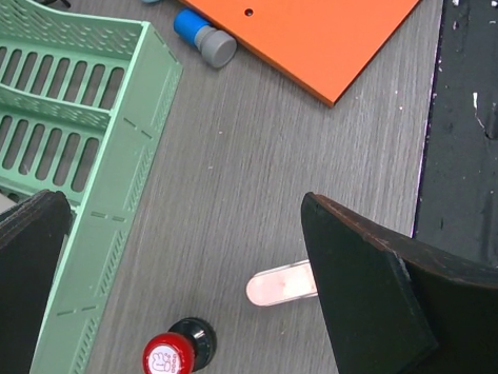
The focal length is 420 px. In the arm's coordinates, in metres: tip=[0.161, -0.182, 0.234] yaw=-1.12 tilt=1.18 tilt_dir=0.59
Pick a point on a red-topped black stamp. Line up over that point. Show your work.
Red-topped black stamp: pixel (175, 357)
Going straight down, the gripper lands at: (265, 243)
Error right in the image ≈ -0.055 m
Error up in the image ≈ -0.080 m
Image right, in the arm's axes = (cos(yaw), sin(yaw)) = (cos(-1.12), sin(-1.12)) = (0.436, -0.900)
Image up, in the arm's axes = (-sin(yaw), cos(yaw)) = (0.900, 0.436)
Move = error right * image right + error up * image up = -0.055 * (0.436, -0.900) + (-0.080) * (0.900, 0.436) = (-0.096, 0.015) m
Target = tip + move = (0.161, -0.182) + (-0.096, 0.015) = (0.065, -0.167) m
Distance to move = sqrt((-0.096)^2 + 0.015^2) = 0.097 m
Lined up before the move (within 0.02 m)? 0.097 >= 0.02, so no
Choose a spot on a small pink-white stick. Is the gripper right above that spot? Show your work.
Small pink-white stick: pixel (280, 284)
Going straight down, the gripper lands at: (265, 243)
Error right in the image ≈ 0.014 m
Error up in the image ≈ -0.032 m
Image right, in the arm's axes = (cos(yaw), sin(yaw)) = (cos(-1.12), sin(-1.12)) = (0.436, -0.900)
Image up, in the arm's axes = (-sin(yaw), cos(yaw)) = (0.900, 0.436)
Move = error right * image right + error up * image up = 0.014 * (0.436, -0.900) + (-0.032) * (0.900, 0.436) = (-0.023, -0.027) m
Target = tip + move = (0.161, -0.182) + (-0.023, -0.027) = (0.138, -0.209) m
Distance to move = sqrt((-0.023)^2 + (-0.027)^2) = 0.035 m
Lined up (within 0.02 m)? 0.035 >= 0.02, so no
